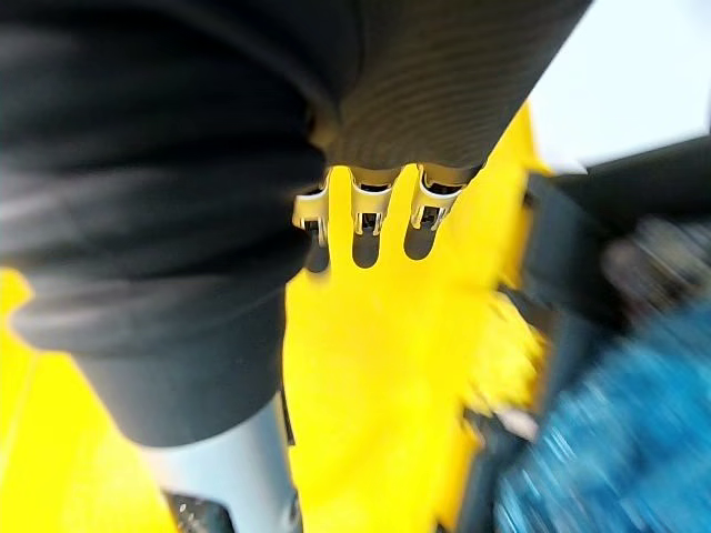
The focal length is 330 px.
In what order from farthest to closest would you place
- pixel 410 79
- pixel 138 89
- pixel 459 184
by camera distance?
pixel 459 184
pixel 410 79
pixel 138 89

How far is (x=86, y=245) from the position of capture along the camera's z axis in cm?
4.3

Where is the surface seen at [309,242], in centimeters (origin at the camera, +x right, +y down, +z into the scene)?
(-0.7, -0.7, 6.4)

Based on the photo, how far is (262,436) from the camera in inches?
2.63

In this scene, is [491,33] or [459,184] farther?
[459,184]

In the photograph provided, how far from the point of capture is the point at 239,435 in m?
0.063

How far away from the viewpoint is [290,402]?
0.240 meters

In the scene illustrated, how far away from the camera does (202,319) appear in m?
0.052

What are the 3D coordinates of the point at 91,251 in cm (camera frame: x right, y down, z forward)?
(-3.3, -0.4, 4.4)

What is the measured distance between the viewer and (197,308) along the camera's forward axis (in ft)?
0.166

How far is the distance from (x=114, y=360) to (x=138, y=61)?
4.1 cm

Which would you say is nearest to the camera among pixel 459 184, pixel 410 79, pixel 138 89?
pixel 138 89

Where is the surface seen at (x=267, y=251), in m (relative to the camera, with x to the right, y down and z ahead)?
(-0.013, -0.005, 0.056)

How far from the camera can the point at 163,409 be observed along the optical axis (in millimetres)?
56

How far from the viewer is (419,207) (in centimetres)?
14.1

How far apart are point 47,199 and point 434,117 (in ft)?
0.210

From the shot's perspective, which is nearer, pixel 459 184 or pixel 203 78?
pixel 203 78

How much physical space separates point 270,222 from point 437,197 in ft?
0.300

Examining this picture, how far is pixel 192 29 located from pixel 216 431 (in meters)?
0.060

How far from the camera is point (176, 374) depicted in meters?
0.055
